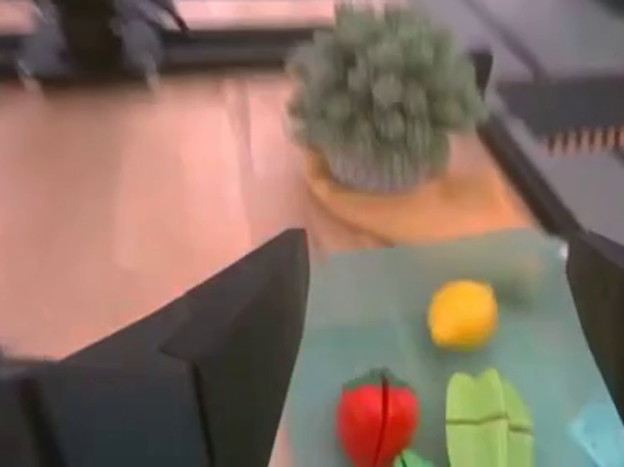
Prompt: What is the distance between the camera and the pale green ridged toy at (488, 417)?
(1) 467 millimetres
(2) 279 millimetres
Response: (2) 279 millimetres

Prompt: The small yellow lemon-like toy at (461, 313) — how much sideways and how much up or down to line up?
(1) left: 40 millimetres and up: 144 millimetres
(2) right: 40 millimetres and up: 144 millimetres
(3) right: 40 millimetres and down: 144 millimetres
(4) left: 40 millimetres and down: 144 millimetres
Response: (3) right: 40 millimetres and down: 144 millimetres

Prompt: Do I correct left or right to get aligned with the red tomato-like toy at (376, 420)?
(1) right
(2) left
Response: (2) left

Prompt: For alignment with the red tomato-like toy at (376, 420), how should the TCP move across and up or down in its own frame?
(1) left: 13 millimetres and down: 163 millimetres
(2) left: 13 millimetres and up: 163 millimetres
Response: (1) left: 13 millimetres and down: 163 millimetres

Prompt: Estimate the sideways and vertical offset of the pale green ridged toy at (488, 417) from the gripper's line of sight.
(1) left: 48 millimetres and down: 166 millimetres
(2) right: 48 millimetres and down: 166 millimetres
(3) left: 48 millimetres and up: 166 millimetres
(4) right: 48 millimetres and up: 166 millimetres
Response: (2) right: 48 millimetres and down: 166 millimetres

